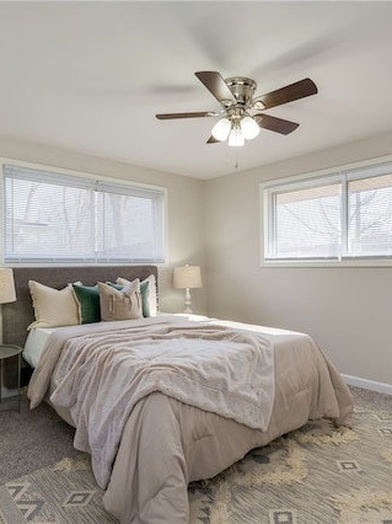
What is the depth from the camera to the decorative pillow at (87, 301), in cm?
342.2
